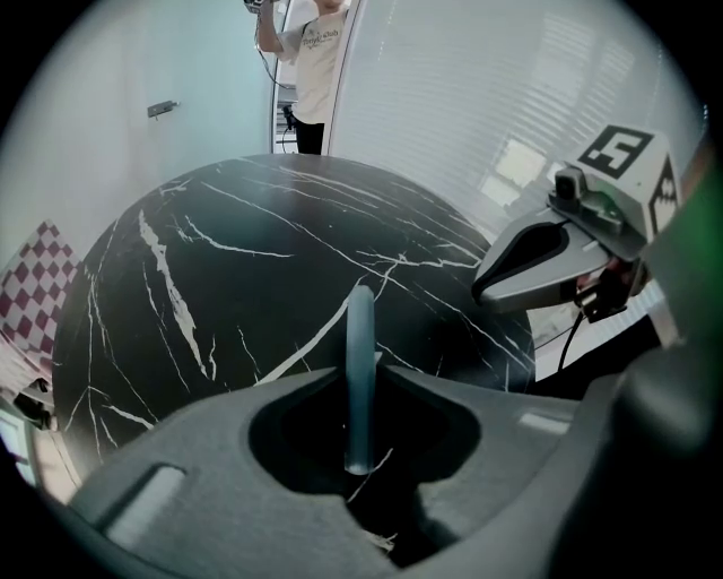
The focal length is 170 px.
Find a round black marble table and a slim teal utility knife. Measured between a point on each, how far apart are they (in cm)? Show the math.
Round black marble table: at (227, 282), depth ≈ 14.1 cm
Slim teal utility knife: at (358, 339), depth ≈ 9.3 cm
Difference across the image ≈ 13.1 cm
Depth difference = 14.1 - 9.3 = 4.8 cm
Straight-line distance = sqrt(difference across the image^2 + depth difference^2) = sqrt(13.1^2 + 4.8^2) = 14.0 cm
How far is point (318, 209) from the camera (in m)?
0.258
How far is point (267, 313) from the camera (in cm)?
13.2
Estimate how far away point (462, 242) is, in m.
0.305
